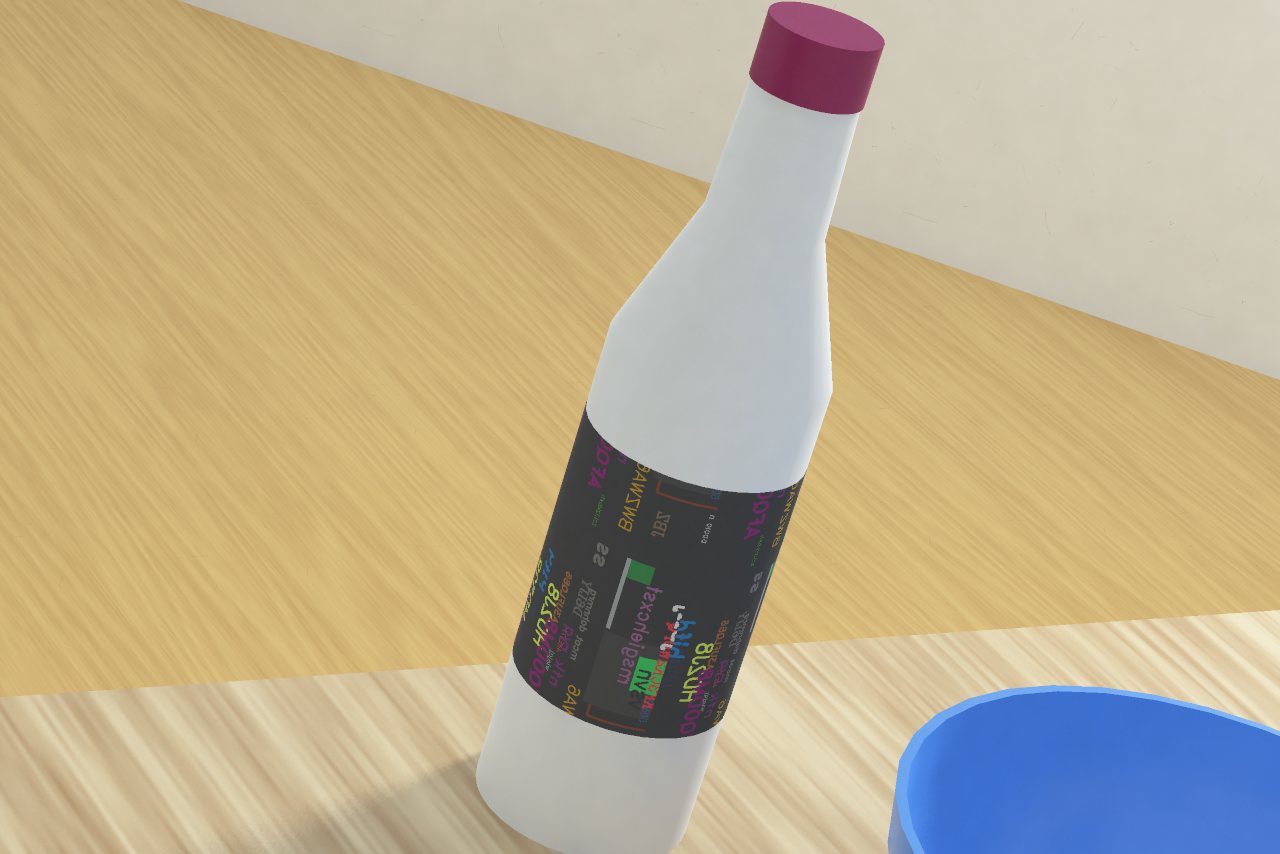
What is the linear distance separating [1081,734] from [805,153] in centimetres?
19.0

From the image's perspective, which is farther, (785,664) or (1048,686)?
(785,664)

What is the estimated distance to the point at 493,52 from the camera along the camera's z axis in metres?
4.04

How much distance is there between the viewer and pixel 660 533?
0.86 metres

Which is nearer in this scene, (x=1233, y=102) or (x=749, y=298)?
(x=749, y=298)

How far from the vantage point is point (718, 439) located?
850 millimetres

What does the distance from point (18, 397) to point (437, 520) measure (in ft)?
1.30

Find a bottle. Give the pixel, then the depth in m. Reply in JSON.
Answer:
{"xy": [684, 473], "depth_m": 0.855}

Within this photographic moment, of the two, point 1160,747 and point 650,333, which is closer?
point 650,333

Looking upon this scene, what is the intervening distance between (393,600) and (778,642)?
364mm

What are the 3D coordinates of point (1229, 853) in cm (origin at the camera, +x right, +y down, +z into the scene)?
(16.1, 11.7, 92.7)

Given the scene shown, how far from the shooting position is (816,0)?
393.8 cm

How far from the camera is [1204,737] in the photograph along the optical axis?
3.037ft

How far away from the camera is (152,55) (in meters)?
3.92

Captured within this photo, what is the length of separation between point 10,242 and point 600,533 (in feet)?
8.44

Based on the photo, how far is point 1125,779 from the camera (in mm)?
925

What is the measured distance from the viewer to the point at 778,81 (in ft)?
2.72

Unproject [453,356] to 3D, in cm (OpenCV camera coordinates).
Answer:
(-18.8, -7.1, 340.7)
